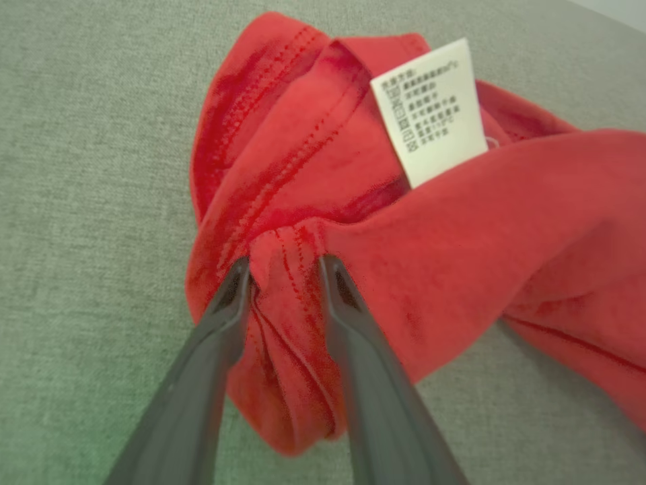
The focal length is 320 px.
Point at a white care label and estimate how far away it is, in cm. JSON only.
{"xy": [426, 96], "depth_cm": 9.7}
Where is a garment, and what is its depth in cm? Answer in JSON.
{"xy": [552, 238], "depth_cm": 9.5}
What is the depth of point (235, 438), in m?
0.095
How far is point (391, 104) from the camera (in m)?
0.097
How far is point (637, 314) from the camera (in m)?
0.105
